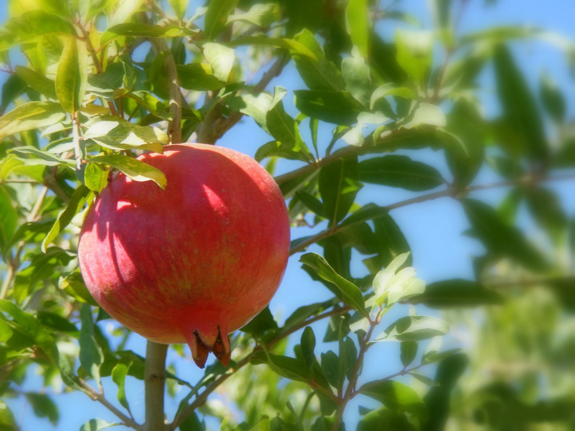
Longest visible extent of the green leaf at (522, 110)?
5.3 centimeters
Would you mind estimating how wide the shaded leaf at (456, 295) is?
1.5 centimeters
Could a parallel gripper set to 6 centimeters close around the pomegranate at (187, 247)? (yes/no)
no
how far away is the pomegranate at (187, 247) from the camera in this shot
44.6 centimeters
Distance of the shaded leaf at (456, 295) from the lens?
52.7 centimeters
